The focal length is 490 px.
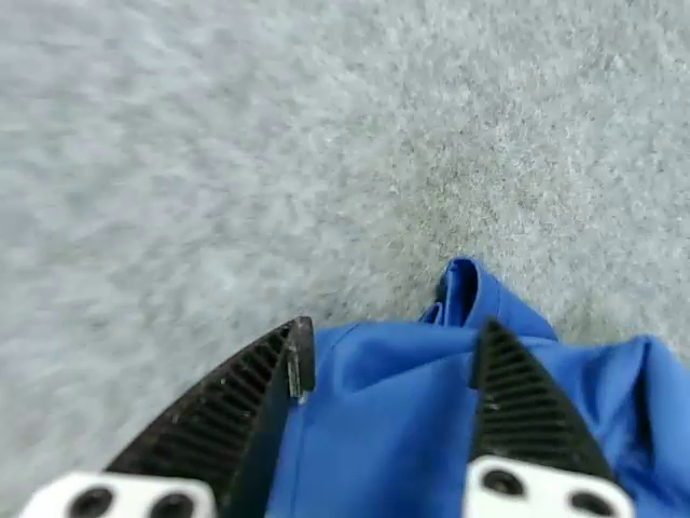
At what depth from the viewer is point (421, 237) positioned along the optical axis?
0.168 m

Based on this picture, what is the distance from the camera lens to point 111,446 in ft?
0.422

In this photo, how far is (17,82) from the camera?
12.6cm

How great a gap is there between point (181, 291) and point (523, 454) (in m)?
0.095

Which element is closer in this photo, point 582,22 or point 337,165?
point 337,165

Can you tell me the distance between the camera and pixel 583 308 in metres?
0.187

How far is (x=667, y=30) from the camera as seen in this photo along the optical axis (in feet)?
0.693

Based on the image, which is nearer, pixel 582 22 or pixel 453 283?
pixel 453 283

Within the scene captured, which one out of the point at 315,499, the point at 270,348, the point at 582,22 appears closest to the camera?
the point at 270,348

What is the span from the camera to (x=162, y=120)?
13.8cm

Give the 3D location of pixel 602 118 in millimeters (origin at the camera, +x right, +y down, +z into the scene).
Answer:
(108, -54, 197)

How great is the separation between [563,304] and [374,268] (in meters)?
0.079

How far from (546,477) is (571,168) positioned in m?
0.148

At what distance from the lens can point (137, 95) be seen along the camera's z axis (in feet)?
0.445

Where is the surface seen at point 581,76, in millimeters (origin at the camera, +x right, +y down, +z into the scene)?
(98, -70, 194)

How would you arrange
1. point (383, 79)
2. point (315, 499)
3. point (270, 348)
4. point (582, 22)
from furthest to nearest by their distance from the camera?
point (582, 22), point (383, 79), point (315, 499), point (270, 348)

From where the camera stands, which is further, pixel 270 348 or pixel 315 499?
pixel 315 499

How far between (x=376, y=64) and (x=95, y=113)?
3.47 inches

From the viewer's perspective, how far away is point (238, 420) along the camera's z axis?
0.092 m

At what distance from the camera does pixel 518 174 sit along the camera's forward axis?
0.604 ft

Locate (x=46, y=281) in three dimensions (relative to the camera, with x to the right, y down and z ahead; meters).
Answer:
(-0.073, 0.007, 0.126)

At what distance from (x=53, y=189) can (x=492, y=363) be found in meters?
0.117
